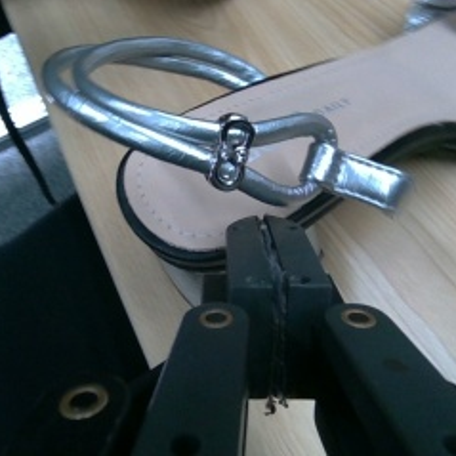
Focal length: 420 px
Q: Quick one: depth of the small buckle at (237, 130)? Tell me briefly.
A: Measured from the camera, the small buckle at (237, 130) is 0.089 meters away.
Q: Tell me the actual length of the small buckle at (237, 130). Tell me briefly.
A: Along its longest axis, the small buckle at (237, 130) measures 0.016 meters.
